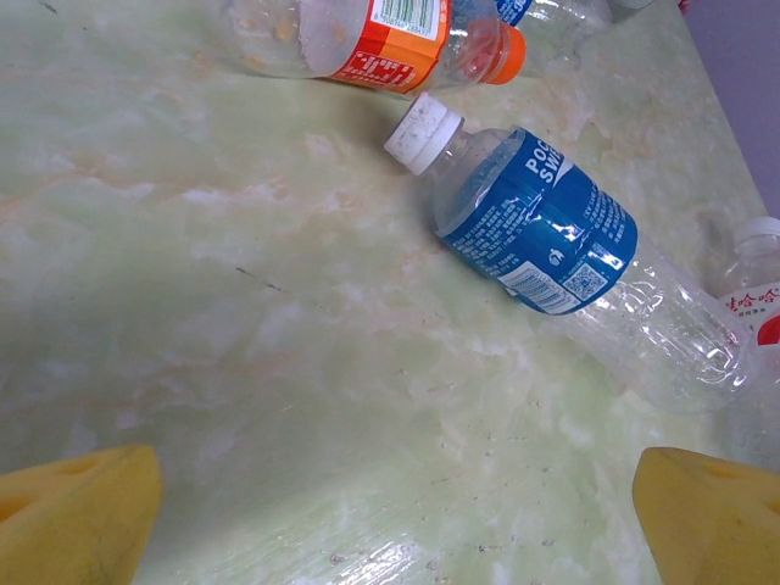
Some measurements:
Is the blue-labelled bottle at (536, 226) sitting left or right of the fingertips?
right

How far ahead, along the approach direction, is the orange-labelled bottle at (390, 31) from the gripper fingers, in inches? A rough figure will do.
approximately 6 in

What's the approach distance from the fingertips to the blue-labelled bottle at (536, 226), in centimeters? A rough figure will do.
approximately 12 cm

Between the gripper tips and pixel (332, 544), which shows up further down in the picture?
pixel (332, 544)

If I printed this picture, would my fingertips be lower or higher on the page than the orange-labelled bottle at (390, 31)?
lower

